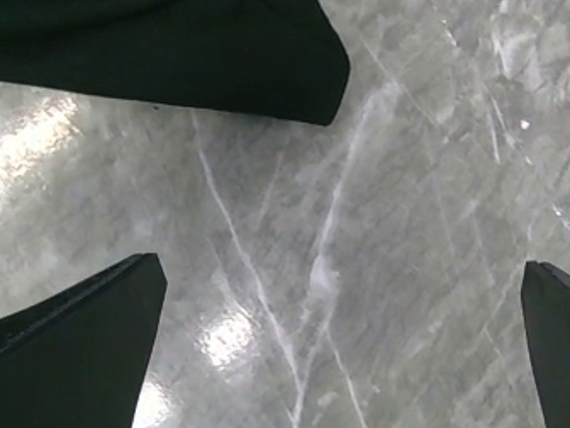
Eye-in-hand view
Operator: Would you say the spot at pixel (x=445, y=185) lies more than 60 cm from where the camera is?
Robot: no
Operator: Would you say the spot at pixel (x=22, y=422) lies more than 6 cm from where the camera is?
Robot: yes
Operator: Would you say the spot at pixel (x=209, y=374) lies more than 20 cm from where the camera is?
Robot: yes
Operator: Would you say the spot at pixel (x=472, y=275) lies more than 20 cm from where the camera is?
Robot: yes
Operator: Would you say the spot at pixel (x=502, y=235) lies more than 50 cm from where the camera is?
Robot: no
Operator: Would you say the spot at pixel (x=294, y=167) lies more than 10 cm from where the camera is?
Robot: yes
